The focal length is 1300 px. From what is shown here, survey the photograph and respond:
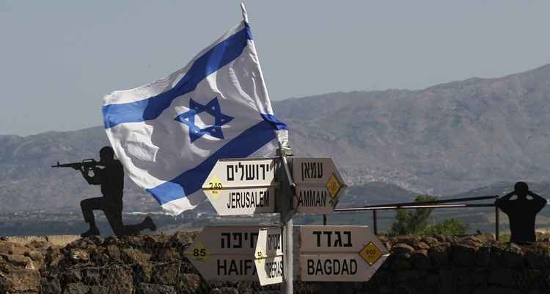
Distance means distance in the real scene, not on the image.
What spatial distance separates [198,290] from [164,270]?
59 cm

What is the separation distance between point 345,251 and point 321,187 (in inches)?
23.6

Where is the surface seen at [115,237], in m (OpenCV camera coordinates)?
(-2.44, 1.39, 19.95)

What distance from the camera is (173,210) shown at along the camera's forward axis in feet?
54.9

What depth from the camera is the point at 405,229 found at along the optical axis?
3359cm

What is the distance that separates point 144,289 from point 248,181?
813 centimetres

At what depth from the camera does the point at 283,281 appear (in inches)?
440

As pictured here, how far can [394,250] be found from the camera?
61.2 feet

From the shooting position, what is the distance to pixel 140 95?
19219 millimetres

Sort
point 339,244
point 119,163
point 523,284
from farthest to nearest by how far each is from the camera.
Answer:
point 119,163 → point 523,284 → point 339,244

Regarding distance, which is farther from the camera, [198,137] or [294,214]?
[198,137]

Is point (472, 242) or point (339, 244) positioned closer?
point (339, 244)

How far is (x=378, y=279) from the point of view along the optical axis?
61.5 feet

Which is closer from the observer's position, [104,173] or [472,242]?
[472,242]

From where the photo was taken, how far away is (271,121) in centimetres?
1597

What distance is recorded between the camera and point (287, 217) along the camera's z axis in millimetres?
11188

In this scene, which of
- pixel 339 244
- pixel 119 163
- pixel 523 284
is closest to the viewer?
pixel 339 244

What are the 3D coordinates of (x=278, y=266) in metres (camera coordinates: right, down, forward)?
(0.03, 1.02, 11.20)

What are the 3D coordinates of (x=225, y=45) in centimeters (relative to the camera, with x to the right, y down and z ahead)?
(-70, -144, 1847)

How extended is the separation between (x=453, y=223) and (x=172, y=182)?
2112 cm

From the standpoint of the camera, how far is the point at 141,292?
18953 millimetres

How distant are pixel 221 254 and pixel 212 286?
8108mm

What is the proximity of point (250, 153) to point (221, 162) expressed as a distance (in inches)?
217
